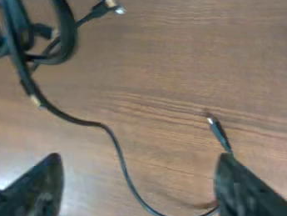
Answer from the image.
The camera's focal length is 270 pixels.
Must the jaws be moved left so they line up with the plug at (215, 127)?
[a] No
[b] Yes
a
